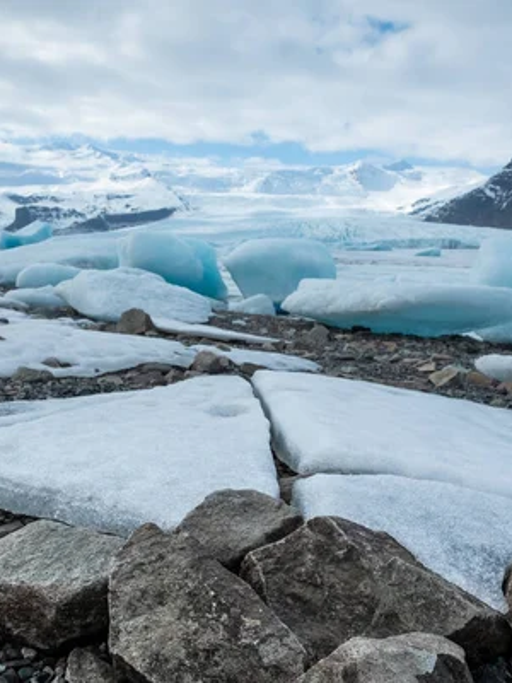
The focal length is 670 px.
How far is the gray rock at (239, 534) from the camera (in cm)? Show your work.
Edge pixels: (176, 531), (303, 519)
Physical size ≈ 34.3 cm
Apparent size = √((303 − 176)² + (531 − 519)²) = 128 px
Depth = focal length × physical size ÷ apparent size = 670 × 34.3 ÷ 128 = 179.5 cm
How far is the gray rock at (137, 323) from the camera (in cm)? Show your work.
Edge pixels: (115, 326), (154, 326)
Physical size ≈ 39.2 cm
Apparent size = 154 − 115 = 39 px
Depth = focal length × physical size ÷ apparent size = 670 × 39.2 ÷ 39 = 673.4 cm
